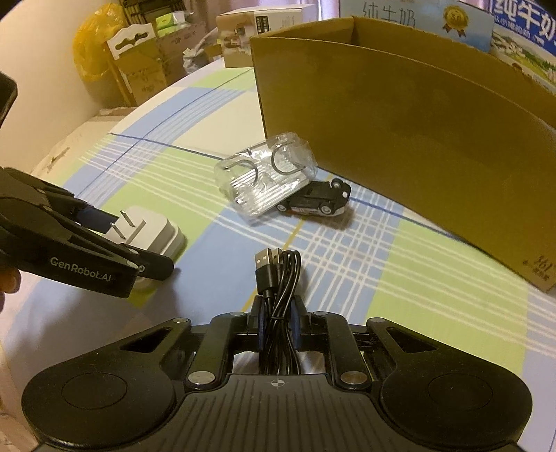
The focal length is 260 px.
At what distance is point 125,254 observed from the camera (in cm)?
13.3

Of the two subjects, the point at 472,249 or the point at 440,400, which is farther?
the point at 472,249

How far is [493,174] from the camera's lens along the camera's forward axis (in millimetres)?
127

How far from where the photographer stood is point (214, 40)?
874 mm

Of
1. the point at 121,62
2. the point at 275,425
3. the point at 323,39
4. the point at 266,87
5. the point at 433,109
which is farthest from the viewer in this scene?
the point at 121,62

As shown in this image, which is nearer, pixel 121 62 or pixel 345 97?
pixel 345 97

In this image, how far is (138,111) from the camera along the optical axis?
15.83 inches

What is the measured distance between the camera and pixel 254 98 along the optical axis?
0.361 metres

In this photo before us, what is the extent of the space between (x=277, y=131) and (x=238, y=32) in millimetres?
350

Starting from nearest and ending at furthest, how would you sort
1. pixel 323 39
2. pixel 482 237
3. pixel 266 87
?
pixel 482 237 → pixel 266 87 → pixel 323 39

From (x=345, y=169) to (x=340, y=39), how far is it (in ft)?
0.652

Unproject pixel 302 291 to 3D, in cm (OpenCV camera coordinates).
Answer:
(1.7, 3.5, 17.7)

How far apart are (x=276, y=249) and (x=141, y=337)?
9.6 centimetres

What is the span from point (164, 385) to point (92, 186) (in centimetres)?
33.7

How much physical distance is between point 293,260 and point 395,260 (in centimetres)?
8.8

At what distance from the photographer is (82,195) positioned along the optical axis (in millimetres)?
271

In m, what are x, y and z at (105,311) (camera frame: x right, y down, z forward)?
(-0.143, 0.058, 0.175)

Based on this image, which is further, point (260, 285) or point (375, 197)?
point (375, 197)

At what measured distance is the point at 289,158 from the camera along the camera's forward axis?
0.667 feet

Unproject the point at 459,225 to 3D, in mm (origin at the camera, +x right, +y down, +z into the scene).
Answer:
(151, -13, 179)

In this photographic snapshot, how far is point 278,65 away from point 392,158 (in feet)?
0.394

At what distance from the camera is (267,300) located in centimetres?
13.2

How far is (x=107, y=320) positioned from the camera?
0.560 feet
